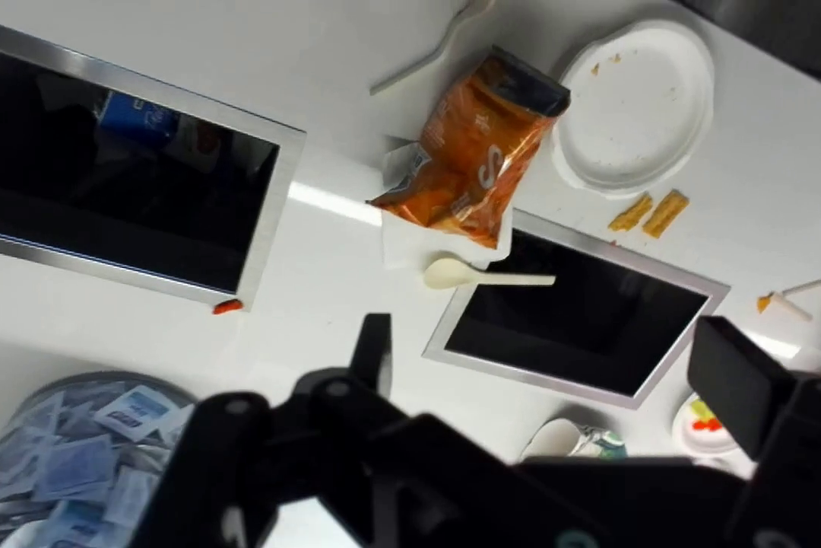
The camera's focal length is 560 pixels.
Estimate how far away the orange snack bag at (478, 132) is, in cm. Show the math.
Real size ~ 14.4 cm
Edges: (431, 227), (517, 58)
Apparent size = sqrt((517 - 431)**2 + (227 - 58)**2) = 190 px
Depth = focal length * real size / apparent size = 560 * 14.4 / 190 = 42.4 cm
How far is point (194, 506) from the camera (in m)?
0.08
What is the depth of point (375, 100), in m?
0.45
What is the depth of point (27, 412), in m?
0.51
